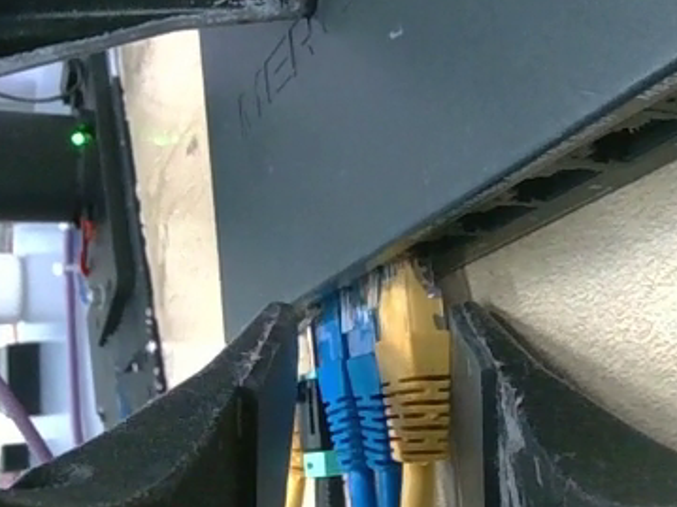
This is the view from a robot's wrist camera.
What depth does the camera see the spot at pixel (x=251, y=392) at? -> about 10.0 centimeters
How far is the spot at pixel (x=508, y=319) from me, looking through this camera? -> about 14.3 centimeters
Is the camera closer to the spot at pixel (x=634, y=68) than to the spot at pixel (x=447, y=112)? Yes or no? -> yes
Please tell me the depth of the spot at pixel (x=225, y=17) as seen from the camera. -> about 16.1 centimeters
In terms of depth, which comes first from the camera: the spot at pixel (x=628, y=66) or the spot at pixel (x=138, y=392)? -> the spot at pixel (x=628, y=66)
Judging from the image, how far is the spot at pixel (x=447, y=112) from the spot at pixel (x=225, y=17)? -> about 6.5 centimeters
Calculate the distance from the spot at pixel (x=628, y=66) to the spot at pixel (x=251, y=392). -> about 5.7 centimeters
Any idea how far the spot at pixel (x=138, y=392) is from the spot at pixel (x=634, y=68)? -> about 34.8 centimeters
